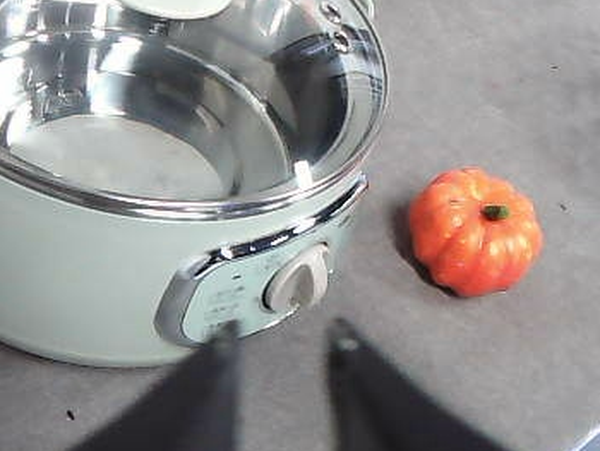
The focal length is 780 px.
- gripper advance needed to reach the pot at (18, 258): 17.2 centimetres
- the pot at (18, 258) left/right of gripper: left
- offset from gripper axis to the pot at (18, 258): left 10.9 centimetres, down 6.6 centimetres
